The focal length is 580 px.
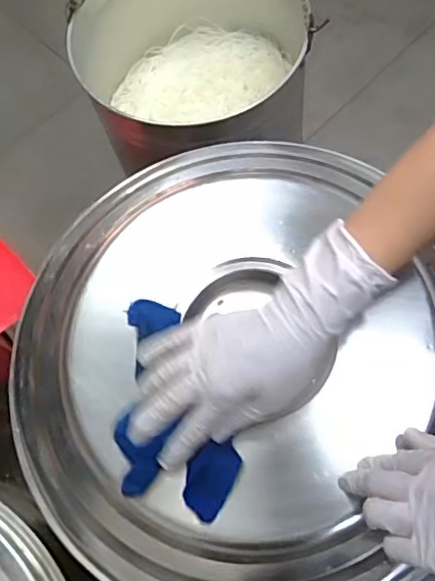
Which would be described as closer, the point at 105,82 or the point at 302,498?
the point at 302,498

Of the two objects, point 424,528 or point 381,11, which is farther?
point 381,11

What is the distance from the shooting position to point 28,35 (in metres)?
1.921

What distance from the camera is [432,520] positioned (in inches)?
14.49

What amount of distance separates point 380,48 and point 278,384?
1.438m

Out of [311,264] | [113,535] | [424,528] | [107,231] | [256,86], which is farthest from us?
[256,86]

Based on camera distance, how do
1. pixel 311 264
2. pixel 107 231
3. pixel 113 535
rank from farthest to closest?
pixel 107 231 → pixel 113 535 → pixel 311 264

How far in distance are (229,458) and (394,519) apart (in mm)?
131

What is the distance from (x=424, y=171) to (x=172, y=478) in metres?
0.295

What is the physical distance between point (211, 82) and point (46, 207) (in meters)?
0.894

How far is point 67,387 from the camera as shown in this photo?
50.5cm

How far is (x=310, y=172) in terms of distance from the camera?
22.08 inches

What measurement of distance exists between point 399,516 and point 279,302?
0.160 metres

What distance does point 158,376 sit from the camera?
461 millimetres

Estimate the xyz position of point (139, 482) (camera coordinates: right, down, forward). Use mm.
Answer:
(-59, 145, 457)

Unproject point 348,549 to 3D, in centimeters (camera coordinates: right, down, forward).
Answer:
(9.9, 19.3, 44.8)

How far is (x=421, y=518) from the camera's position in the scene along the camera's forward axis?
0.373m

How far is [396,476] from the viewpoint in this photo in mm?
399

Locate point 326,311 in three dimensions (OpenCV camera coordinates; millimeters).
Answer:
(77, 14, 411)

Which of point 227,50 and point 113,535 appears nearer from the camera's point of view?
point 113,535

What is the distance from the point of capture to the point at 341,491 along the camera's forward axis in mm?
451

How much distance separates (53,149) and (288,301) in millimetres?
1381

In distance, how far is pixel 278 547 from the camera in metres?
0.448
